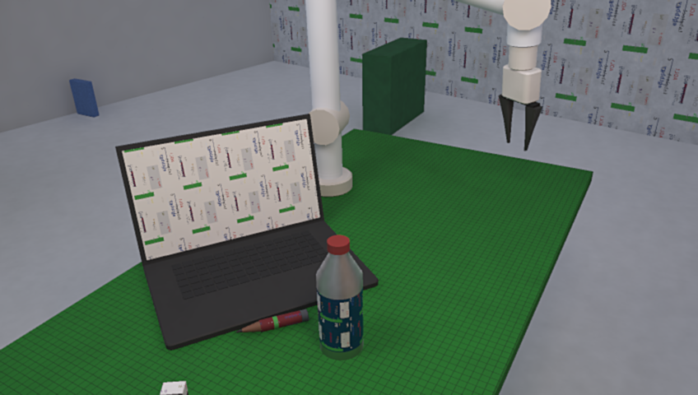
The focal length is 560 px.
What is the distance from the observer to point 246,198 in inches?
41.55

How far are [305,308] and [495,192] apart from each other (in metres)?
0.57

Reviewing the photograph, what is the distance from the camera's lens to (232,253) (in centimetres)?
102.6

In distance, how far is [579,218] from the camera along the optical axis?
251.7 cm

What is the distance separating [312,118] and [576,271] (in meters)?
1.43

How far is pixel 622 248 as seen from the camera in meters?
2.29

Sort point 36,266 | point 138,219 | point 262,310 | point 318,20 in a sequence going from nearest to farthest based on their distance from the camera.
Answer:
point 262,310, point 138,219, point 318,20, point 36,266

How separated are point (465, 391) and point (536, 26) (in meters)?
0.62

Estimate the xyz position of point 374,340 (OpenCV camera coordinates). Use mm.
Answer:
(37, 212, 831)

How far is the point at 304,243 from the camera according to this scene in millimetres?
1052

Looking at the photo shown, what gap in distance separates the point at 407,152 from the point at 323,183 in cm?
32.9

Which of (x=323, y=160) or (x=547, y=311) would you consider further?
(x=547, y=311)

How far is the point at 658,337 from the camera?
5.945ft

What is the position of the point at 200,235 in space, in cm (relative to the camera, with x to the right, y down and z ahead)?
(-27.4, 7.1, 103.2)

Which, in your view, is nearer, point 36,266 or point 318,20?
point 318,20

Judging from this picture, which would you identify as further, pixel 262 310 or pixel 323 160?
pixel 323 160

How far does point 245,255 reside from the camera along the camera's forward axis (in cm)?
102.1

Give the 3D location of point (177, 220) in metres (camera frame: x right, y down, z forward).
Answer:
(-0.309, 0.041, 1.008)

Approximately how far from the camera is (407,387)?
74.8 centimetres

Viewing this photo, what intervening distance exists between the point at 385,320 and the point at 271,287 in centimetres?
20.1

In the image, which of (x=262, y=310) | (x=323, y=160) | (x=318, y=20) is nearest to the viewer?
(x=262, y=310)

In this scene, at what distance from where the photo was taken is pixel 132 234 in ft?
8.10

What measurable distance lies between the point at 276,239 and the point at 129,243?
61.39 inches
